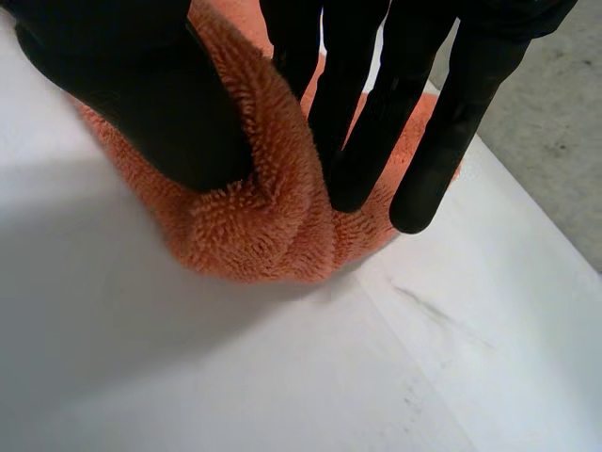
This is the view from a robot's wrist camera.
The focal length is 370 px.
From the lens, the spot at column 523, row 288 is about 30.3 centimetres away.
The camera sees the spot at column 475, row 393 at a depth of 18.2 centimetres.
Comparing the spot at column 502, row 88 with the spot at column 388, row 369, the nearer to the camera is the spot at column 388, row 369.
